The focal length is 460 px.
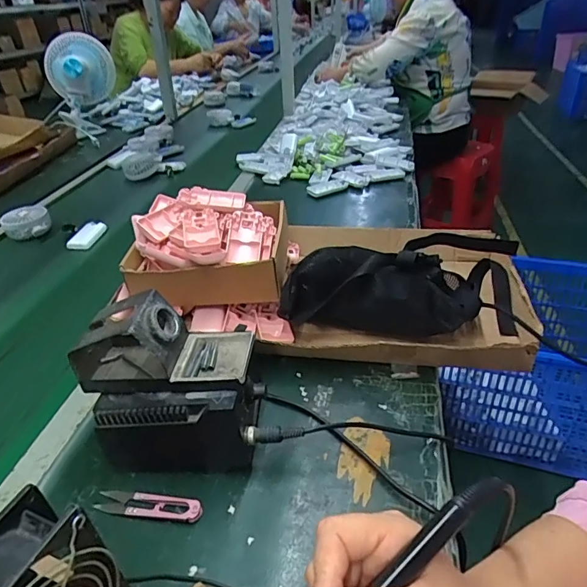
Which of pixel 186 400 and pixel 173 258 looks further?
pixel 173 258

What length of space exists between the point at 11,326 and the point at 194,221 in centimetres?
35.2

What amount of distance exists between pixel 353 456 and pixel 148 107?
1862 mm

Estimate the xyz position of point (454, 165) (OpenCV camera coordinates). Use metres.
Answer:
(0.691, -0.552, 1.991)

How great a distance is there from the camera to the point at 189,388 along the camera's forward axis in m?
0.437

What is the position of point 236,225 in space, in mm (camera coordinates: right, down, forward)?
(-79, -95, 643)

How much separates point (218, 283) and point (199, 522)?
0.962 feet

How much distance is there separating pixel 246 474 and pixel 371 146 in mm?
1044

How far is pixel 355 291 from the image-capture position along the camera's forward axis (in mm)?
578

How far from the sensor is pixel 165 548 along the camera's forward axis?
408mm

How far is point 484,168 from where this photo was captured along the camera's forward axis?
2068 mm

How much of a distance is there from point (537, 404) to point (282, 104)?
1.368 m

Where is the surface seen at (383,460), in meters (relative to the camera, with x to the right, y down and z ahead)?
(0.091, 0.169, 0.472)

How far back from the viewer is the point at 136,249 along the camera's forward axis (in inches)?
24.90

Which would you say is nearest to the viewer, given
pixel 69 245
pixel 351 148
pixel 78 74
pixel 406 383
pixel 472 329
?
pixel 406 383

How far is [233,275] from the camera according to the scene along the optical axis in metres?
0.608

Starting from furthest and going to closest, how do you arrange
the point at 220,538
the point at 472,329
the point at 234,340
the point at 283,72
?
1. the point at 283,72
2. the point at 472,329
3. the point at 234,340
4. the point at 220,538

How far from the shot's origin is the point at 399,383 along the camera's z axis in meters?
0.559

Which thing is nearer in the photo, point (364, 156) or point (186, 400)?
point (186, 400)

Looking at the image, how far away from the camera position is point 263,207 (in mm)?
733

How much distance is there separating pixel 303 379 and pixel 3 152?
1.272m

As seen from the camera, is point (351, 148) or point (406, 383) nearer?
point (406, 383)

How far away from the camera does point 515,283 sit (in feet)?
2.122
